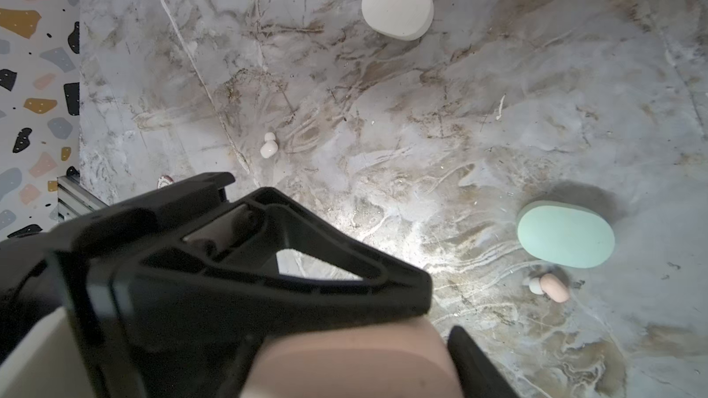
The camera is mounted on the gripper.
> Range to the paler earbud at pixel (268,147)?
Looks like 33 cm.
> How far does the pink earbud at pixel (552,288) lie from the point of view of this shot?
About 23 cm.
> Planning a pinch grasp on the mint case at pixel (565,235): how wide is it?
Around 4 cm across.
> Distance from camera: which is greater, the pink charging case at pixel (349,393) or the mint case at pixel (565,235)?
The mint case, I'd say.
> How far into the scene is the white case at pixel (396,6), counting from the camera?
I'd estimate 24 cm.
